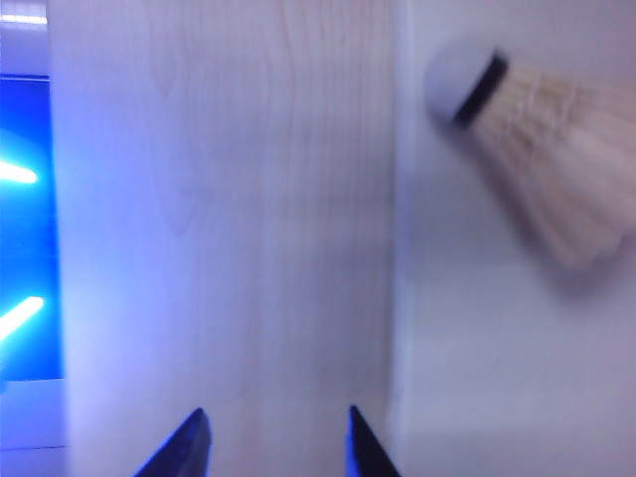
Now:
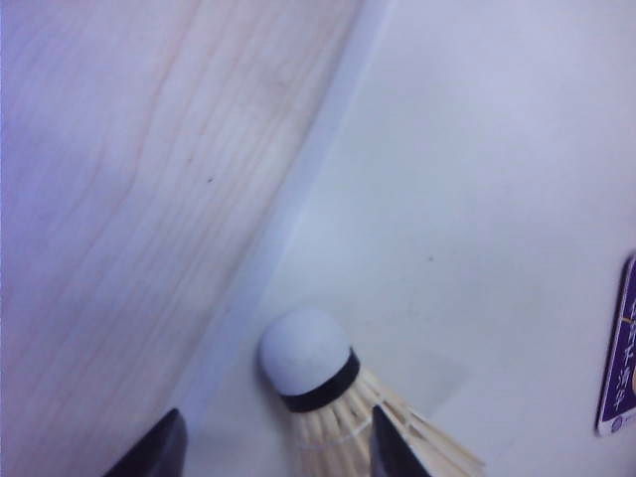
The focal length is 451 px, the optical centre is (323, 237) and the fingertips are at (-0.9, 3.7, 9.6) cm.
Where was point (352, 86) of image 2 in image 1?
out of view
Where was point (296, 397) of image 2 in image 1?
[463, 110]
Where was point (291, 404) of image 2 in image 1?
[464, 120]
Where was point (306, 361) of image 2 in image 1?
[456, 76]
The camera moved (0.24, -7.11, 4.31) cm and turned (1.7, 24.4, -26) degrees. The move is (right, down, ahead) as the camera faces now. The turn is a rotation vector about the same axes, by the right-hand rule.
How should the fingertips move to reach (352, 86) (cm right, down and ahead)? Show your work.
Same point in image 1: out of view, so can't triangulate
Depth by eye: about 14.3 cm
Right of the camera = (x - centre x) * depth / focal length = (352 - 323) * 14.3 / 451 = 0.9 cm
Down from the camera = (y - centre y) * depth / focal length = (86 - 237) * 14.3 / 451 = -4.8 cm
From the fingertips = (right, down, depth) - fingertips = (0.9, -4.8, 14.3) - (-0.9, 3.7, 9.6) = (1.8, -8.5, 4.7) cm
Would the fingertips close on that exact spot? no
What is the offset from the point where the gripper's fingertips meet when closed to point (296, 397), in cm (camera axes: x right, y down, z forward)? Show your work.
Same point in image 1: (463, 110)
Lens distortion: small
Corrected for the turn = (463, 110) rotated by (-1.7, -24.4, 26) degrees = (308, 159)
Disparity in y = 159 - 397 = -238 px
Pixels from centre = 159 - 237 = -78 px
Depth = (focal length * move down - pixels from centre * move ahead) / disparity = (451 * (-7.11) - (-78) * 4.31) / (-238) = (-3206.61 - (-336.18)) / (-238) = -2870.43 / (-238) = 12.1 cm
Right of the camera = (x - centre x) * depth / focal length = (296 - 323) * 12.1 / 451 = -0.7 cm
Down from the camera = (y - centre y) * depth / focal length = (397 - 237) * 12.1 / 451 = 4.3 cm
From the fingertips = (right, down, depth) - fingertips = (-0.7, 4.3, 12.1) - (-0.9, 3.7, 9.6) = (0.2, 0.6, 2.5) cm
Would the fingertips close on that exact spot? no
